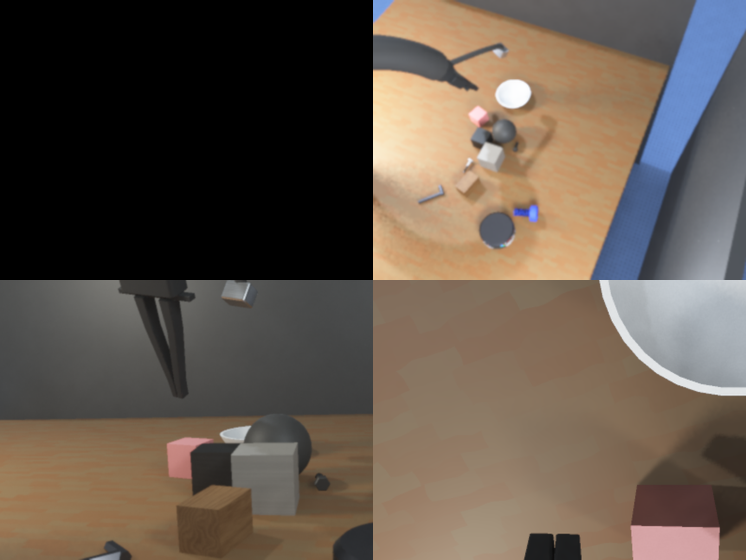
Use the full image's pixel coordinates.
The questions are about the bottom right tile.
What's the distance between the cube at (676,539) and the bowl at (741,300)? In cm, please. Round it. 10 cm
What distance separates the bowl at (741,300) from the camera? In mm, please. 155 mm
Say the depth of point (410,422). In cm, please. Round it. 22 cm
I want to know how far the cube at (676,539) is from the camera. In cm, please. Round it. 16 cm
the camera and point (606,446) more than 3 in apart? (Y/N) Y
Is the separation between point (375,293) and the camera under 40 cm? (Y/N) Y
